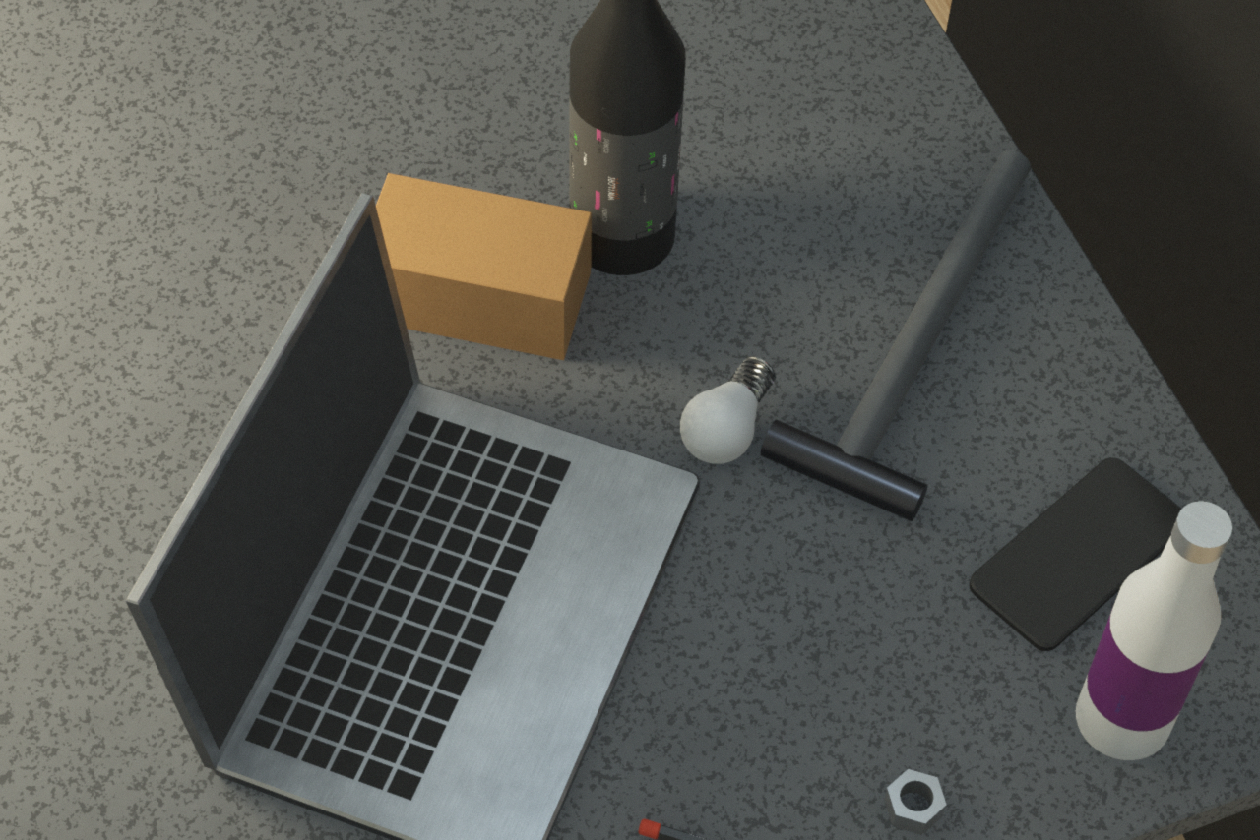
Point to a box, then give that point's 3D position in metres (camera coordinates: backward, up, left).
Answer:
(485, 265), at (-1.601, 0.104, 0.097)

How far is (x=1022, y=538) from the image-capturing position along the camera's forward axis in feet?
5.117

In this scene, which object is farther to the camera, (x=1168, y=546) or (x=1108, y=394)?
(x=1108, y=394)

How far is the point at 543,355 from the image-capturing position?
1.642 metres

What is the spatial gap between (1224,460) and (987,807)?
72.2cm

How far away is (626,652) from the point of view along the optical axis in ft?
4.931

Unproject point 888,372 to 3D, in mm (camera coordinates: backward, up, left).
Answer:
(-1612, 32, -175)

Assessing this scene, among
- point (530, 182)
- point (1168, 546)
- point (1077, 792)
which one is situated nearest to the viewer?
point (1168, 546)

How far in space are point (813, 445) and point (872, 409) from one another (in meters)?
0.051

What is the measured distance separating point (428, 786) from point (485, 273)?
35.5 cm

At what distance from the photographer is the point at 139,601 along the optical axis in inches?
51.18

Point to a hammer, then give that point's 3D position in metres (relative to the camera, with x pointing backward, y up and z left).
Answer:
[902,365], at (-1.615, 0.037, -0.185)

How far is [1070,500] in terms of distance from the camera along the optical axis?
62.09 inches

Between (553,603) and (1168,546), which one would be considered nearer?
(1168,546)

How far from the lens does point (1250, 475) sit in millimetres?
2046

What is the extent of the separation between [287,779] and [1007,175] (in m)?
0.675

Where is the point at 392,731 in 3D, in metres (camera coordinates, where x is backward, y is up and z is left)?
(-1.465, -0.192, 0.146)

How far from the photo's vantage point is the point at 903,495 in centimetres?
155.7

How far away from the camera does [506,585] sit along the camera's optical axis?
5.005 feet
